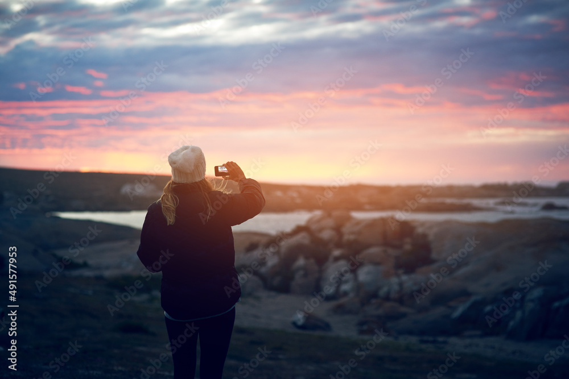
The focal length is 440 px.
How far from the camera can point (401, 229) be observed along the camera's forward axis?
29.3 metres

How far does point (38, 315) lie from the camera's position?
1130 centimetres

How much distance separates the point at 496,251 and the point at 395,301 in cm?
622

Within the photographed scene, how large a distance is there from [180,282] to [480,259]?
839 inches

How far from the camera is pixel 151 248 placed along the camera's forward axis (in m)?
3.18

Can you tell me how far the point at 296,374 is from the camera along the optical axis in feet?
29.9

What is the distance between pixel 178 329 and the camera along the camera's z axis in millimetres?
3152

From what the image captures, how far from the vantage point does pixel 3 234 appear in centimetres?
2238

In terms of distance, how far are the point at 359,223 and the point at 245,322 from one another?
15.0 m

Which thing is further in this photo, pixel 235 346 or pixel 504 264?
pixel 504 264

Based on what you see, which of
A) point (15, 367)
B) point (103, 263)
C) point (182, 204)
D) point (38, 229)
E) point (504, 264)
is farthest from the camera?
point (38, 229)

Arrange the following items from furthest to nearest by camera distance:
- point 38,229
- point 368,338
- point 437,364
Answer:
point 38,229 > point 368,338 > point 437,364

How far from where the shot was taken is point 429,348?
14.0 meters

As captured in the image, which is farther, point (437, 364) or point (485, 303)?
point (485, 303)

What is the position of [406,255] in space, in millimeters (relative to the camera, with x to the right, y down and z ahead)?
(6887, 3757, 24922)

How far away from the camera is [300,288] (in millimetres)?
23500

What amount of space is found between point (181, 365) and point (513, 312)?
1617 centimetres

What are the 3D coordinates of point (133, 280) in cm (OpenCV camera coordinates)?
(-734, 444, 2155)

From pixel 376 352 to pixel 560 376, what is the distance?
4.42 m

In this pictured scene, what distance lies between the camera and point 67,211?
242ft

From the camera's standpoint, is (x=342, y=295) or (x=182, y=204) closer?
(x=182, y=204)

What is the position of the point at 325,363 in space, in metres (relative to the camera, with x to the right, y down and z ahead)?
(0.99, 4.17, 10.55)

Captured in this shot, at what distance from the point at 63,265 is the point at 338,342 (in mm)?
17796
